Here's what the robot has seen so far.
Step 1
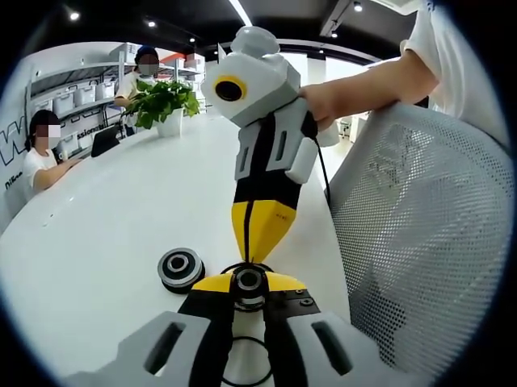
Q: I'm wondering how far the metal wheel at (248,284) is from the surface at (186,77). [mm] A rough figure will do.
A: 5102 mm
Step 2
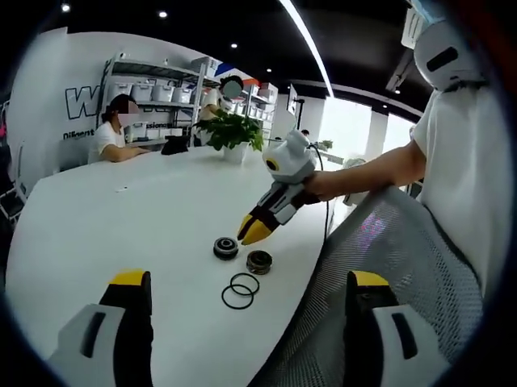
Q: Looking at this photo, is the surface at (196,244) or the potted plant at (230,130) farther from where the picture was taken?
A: The potted plant at (230,130)
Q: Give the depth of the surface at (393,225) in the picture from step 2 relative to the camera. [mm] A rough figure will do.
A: 192 mm
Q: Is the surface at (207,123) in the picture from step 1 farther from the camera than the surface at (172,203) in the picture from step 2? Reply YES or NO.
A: YES
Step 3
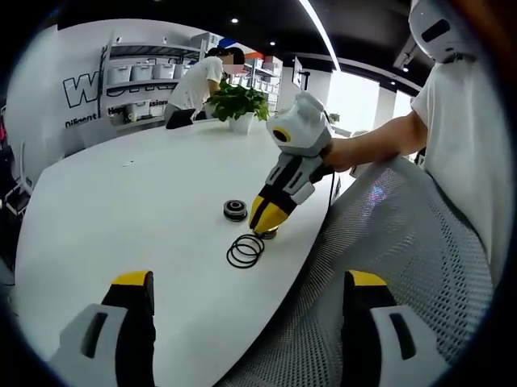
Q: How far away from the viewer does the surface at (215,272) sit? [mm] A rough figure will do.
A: 206 mm
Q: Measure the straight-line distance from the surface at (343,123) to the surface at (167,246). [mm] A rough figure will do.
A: 5858 mm
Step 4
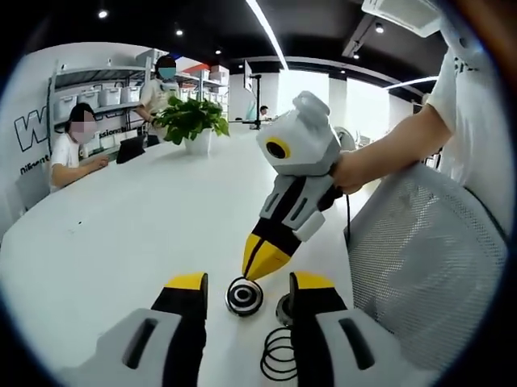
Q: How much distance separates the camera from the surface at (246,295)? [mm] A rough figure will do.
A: 171 mm
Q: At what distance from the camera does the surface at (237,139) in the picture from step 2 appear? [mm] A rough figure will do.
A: 899 mm
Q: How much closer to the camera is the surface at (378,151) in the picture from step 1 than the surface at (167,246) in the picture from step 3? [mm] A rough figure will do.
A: 46 mm
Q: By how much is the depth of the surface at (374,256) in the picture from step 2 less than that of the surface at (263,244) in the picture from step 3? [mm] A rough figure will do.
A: 73 mm
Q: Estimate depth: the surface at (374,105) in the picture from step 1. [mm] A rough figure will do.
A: 176 mm
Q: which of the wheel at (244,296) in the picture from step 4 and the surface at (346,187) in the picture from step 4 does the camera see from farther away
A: The surface at (346,187) in the picture from step 4
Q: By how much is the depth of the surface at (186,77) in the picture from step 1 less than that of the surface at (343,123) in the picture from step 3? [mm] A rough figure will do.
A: 1097 mm
